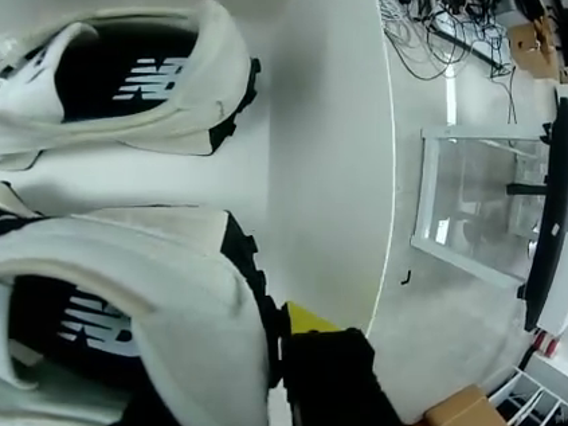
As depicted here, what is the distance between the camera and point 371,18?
8.9cm

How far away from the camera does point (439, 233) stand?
126.9 centimetres

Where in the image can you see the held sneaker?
(133, 317)

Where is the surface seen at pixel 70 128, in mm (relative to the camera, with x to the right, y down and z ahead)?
(-102, -41, 104)

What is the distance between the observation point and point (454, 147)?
3.912ft

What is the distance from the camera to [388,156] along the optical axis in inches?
3.84

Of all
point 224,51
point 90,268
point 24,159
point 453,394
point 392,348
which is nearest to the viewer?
point 90,268

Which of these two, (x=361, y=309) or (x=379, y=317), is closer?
(x=361, y=309)

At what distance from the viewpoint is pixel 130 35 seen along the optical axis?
0.130 m

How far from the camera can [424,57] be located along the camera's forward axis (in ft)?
3.638

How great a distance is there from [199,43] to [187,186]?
13.6 centimetres

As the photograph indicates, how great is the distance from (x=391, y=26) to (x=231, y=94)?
4.315 ft

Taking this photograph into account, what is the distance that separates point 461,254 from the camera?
40.23 inches

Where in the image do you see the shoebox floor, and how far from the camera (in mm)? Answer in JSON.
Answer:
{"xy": [340, 116], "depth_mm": 124}

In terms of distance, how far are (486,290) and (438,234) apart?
973 millimetres

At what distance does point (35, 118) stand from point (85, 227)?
77mm

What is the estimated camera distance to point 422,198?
122.2cm

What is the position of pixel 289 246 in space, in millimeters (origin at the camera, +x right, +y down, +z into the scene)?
(4, 24, 199)

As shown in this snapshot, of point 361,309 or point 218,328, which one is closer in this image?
point 218,328
